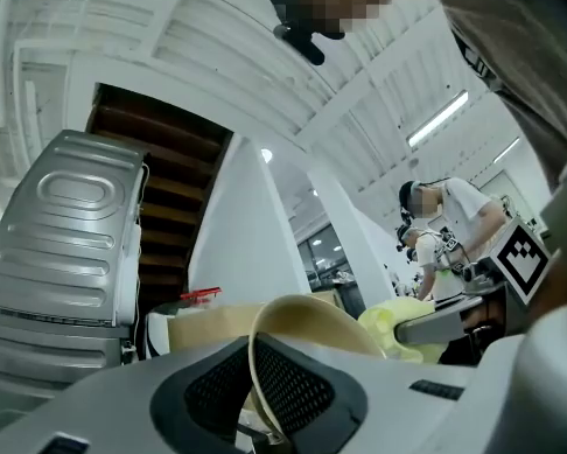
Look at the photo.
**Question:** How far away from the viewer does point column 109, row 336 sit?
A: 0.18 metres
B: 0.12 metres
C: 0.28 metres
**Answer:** C: 0.28 metres

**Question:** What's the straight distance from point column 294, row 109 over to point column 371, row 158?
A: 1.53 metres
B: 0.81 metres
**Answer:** A: 1.53 metres

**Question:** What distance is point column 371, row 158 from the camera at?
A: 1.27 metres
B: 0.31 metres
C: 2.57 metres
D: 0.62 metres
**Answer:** C: 2.57 metres

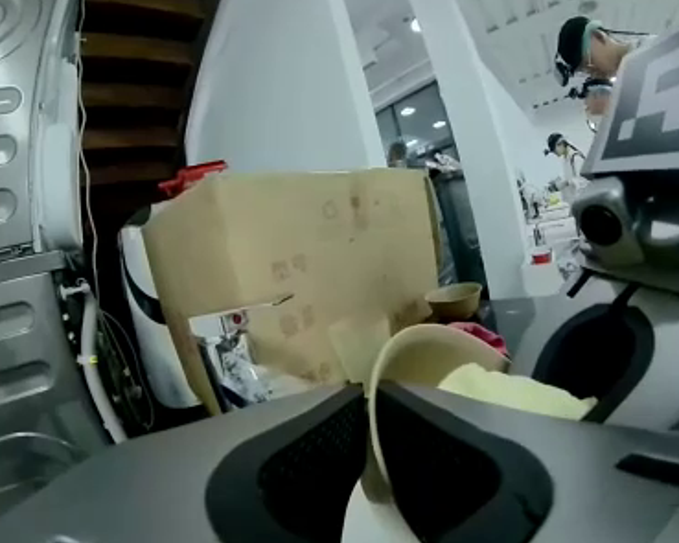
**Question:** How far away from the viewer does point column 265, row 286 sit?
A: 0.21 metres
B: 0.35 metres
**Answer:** B: 0.35 metres

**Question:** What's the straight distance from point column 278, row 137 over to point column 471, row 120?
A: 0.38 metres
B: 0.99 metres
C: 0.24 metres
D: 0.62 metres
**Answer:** B: 0.99 metres

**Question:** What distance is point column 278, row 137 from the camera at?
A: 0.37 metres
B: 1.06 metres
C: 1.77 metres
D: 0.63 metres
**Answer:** B: 1.06 metres

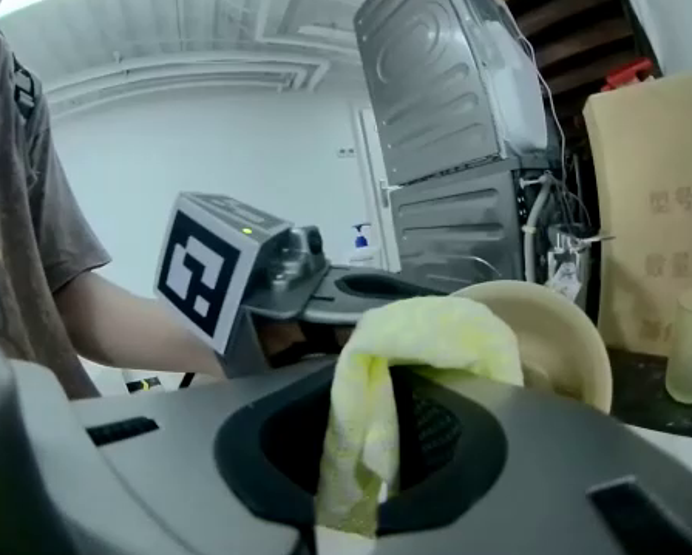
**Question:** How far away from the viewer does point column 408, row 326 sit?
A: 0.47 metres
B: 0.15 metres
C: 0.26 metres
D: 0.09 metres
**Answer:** D: 0.09 metres

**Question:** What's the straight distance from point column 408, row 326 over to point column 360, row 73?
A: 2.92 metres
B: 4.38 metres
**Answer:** A: 2.92 metres

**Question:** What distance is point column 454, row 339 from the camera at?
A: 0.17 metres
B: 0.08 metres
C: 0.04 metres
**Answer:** B: 0.08 metres

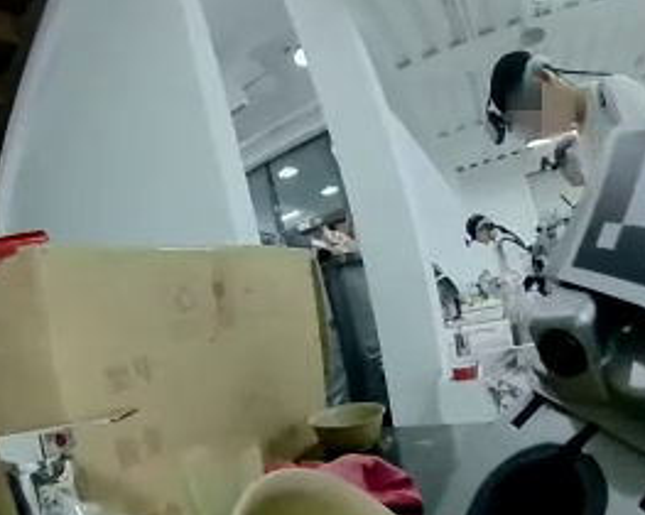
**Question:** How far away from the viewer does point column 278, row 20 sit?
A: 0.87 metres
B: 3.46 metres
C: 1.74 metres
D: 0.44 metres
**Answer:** B: 3.46 metres

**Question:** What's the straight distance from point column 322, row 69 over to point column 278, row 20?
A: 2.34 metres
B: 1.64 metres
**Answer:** A: 2.34 metres

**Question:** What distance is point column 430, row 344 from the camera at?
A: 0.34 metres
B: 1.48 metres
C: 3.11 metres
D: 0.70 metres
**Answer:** B: 1.48 metres

